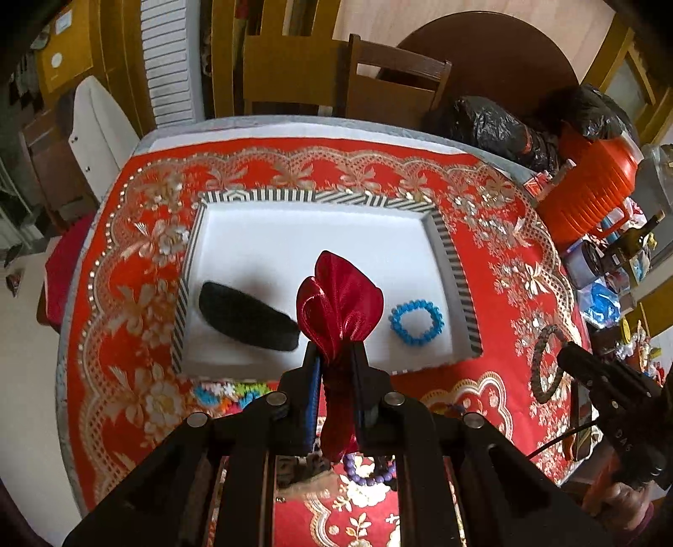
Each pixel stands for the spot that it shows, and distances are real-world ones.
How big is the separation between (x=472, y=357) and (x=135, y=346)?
0.389m

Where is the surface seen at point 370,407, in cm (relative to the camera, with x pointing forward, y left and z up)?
(7.6, -1.1, -4.1)

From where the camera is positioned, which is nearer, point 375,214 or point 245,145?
point 375,214

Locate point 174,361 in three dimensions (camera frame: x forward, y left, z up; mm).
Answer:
(198, 151, -73)

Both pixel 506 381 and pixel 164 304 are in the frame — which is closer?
pixel 164 304

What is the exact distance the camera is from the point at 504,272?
1.239 ft

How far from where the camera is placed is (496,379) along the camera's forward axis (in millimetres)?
286

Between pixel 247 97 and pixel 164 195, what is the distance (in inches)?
26.30

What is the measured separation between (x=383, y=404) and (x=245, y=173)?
0.394 metres

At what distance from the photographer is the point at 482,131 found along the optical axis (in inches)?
25.56

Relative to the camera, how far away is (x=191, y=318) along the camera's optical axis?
0.821ft

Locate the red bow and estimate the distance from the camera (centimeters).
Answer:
(340,303), 13.0 centimeters

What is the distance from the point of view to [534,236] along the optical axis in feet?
1.358

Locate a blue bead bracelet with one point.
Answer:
(417, 322)

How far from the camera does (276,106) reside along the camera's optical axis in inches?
31.16

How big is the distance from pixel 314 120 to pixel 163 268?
42.5 centimetres

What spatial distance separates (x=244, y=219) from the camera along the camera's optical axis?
0.323 metres

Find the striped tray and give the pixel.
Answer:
[450, 257]

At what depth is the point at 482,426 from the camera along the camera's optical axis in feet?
0.199

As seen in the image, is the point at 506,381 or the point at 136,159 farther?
the point at 136,159
